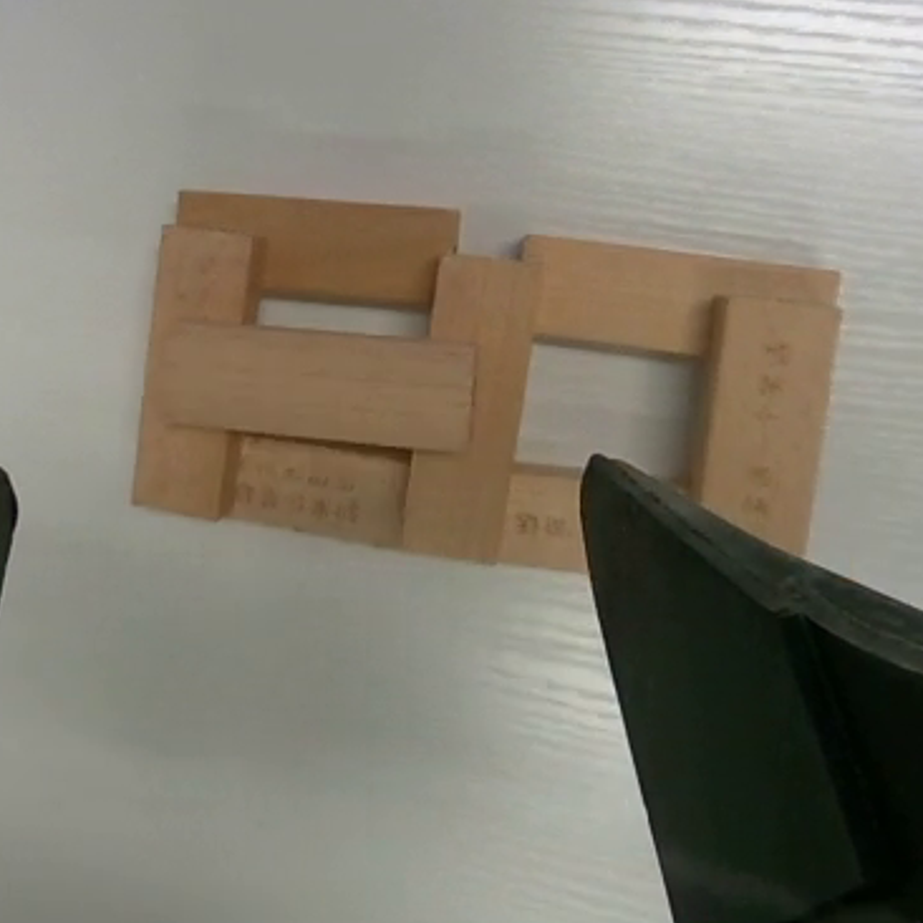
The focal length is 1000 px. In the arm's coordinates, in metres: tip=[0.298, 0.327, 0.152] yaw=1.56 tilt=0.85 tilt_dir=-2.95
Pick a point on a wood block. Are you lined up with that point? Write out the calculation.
Wood block: at (344, 253)
Going straight down, the gripper lands at: (390, 429)
Offset right in the image ~ -0.016 m
Offset up in the image ~ 0.042 m
Image right, in the arm's axes = (cos(yaw), sin(yaw)) = (cos(1.56), sin(1.56)) = (0.011, 1.000)
Image up, in the arm's axes = (-sin(yaw), cos(yaw)) = (-1.000, 0.011)
Move = offset right * image right + offset up * image up = -0.016 * (0.011, 1.000) + 0.042 * (-1.000, 0.011) = (-0.042, -0.016) m
Target = tip + move = (0.298, 0.327) + (-0.042, -0.016) = (0.256, 0.311) m
Distance to move = sqrt((-0.042)**2 + (-0.016)**2) = 0.045 m
Lined up (within 0.02 m)? 0.045 >= 0.02, so no
